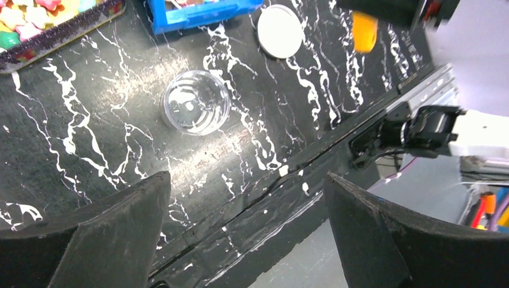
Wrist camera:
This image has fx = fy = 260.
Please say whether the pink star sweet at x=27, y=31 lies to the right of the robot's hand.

No.

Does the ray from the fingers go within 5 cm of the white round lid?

No.

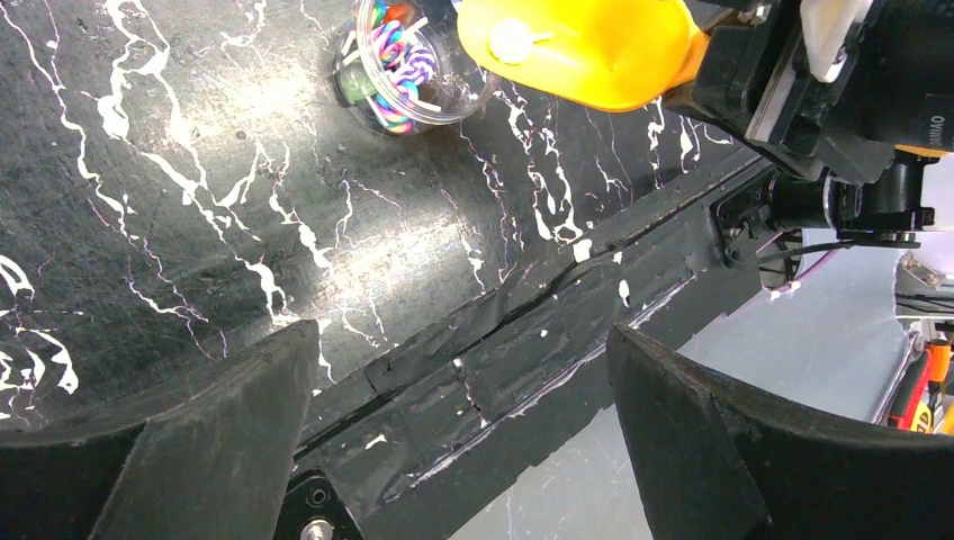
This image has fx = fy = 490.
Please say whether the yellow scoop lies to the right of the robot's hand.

Yes.

